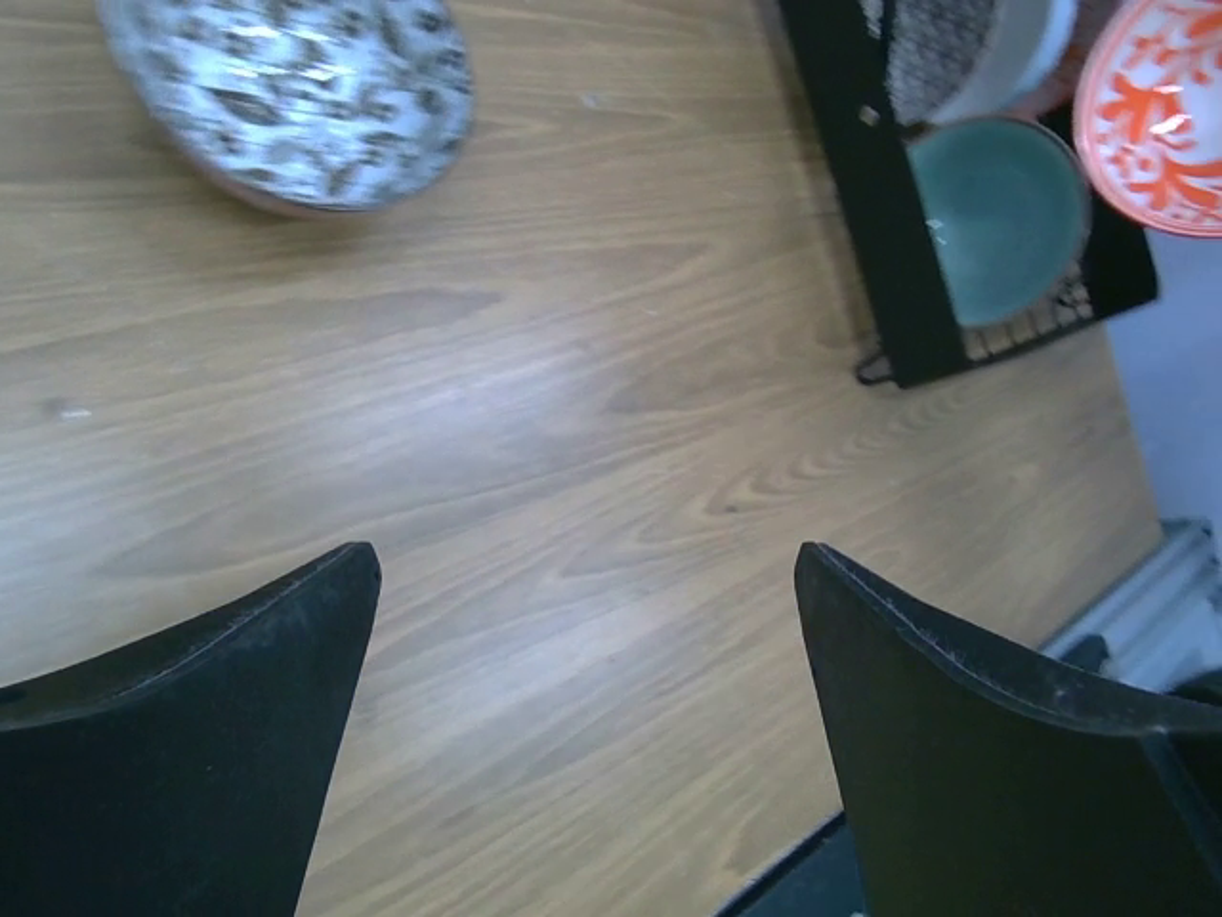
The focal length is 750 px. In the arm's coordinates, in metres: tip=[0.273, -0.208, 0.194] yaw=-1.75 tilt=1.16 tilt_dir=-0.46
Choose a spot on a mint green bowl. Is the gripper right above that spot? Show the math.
Mint green bowl: pixel (999, 180)
Going straight down, the gripper lands at: (362, 590)
Gap right in the picture ≈ 0.325 m
Gap up in the picture ≈ 0.240 m
Picture right, in the arm's axes = (cos(yaw), sin(yaw)) = (cos(-1.75), sin(-1.75)) = (-0.178, -0.984)
Picture up, in the arm's axes = (-sin(yaw), cos(yaw)) = (0.984, -0.178)
Move = gap right × picture right + gap up × picture up = 0.325 × (-0.178, -0.984) + 0.240 × (0.984, -0.178) = (0.178, -0.363) m
Target = tip + move = (0.273, -0.208) + (0.178, -0.363) = (0.451, -0.571) m
Length of the move = √(0.178² + (-0.363)²) = 0.404 m
Lined up (within 0.02 m)? 0.404 ≥ 0.02, so no
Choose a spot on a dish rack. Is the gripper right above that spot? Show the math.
Dish rack: pixel (842, 39)
Going straight down, the gripper lands at: (362, 590)
Gap right in the picture ≈ 0.223 m
Gap up in the picture ≈ 0.304 m
Picture right, in the arm's axes = (cos(yaw), sin(yaw)) = (cos(-1.75), sin(-1.75)) = (-0.178, -0.984)
Picture up, in the arm's axes = (-sin(yaw), cos(yaw)) = (0.984, -0.178)
Move = gap right × picture right + gap up × picture up = 0.223 × (-0.178, -0.984) + 0.304 × (0.984, -0.178) = (0.259, -0.274) m
Target = tip + move = (0.273, -0.208) + (0.259, -0.274) = (0.532, -0.482) m
Length of the move = √(0.259² + (-0.274)²) = 0.377 m
Lined up (within 0.02 m)? 0.377 ≥ 0.02, so no
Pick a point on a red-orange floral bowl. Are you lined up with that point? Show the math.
Red-orange floral bowl: pixel (1148, 109)
Going straight down, the gripper lands at: (362, 590)
Gap right in the picture ≈ 0.277 m
Gap up in the picture ≈ 0.208 m
Picture right, in the arm's axes = (cos(yaw), sin(yaw)) = (cos(-1.75), sin(-1.75)) = (-0.178, -0.984)
Picture up, in the arm's axes = (-sin(yaw), cos(yaw)) = (0.984, -0.178)
Move = gap right × picture right + gap up × picture up = 0.277 × (-0.178, -0.984) + 0.208 × (0.984, -0.178) = (0.155, -0.310) m
Target = tip + move = (0.273, -0.208) + (0.155, -0.310) = (0.428, -0.518) m
Length of the move = √(0.155² + (-0.310)²) = 0.347 m
Lined up (within 0.02 m)? 0.347 ≥ 0.02, so no
